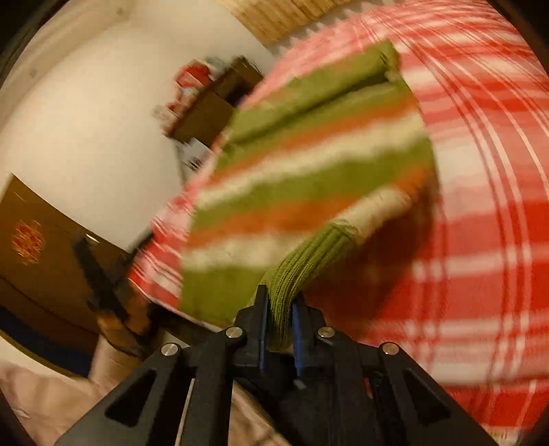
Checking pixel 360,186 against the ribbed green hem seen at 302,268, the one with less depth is the ribbed green hem seen at 302,268.
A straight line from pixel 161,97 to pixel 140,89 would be 0.27 m long.
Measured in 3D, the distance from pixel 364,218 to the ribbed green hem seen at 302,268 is 0.05 m.
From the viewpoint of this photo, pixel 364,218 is 0.11 m away.
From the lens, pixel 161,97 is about 1.58 m away.
